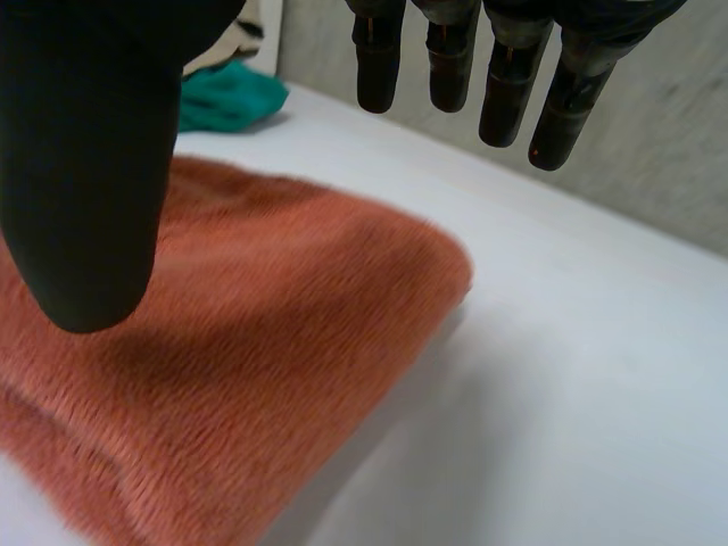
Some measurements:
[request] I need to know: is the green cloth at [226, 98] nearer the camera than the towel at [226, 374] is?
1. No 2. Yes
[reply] 1
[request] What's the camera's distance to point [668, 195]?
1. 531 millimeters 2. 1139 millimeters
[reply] 1
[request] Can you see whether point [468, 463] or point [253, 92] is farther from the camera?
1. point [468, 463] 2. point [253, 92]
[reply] 2
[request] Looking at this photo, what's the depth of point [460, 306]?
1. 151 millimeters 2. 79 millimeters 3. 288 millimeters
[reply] 3
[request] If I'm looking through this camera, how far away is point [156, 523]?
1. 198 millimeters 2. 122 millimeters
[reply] 2
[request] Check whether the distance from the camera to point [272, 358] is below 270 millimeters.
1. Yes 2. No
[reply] 1
